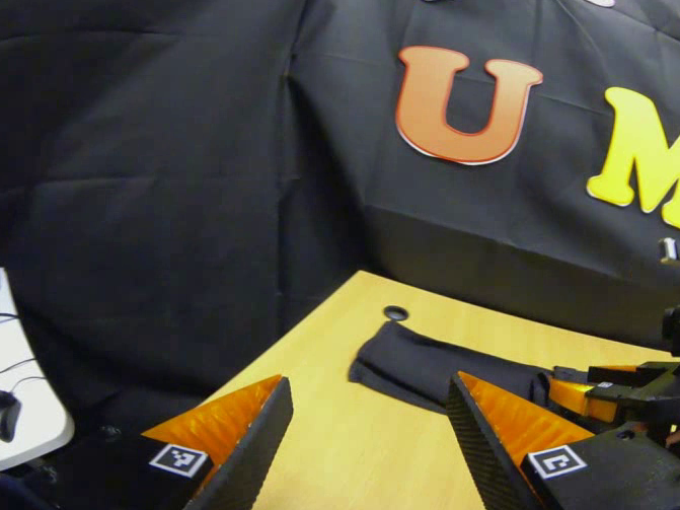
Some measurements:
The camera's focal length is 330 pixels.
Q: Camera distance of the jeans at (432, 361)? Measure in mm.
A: 474 millimetres.
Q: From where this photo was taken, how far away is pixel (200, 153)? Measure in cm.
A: 62.2 centimetres.
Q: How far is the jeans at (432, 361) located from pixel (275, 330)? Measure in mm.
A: 568 millimetres.
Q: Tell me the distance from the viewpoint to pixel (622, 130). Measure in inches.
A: 17.2 inches.
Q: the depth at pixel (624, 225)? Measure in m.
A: 0.489 metres.
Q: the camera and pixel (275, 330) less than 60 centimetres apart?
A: No.
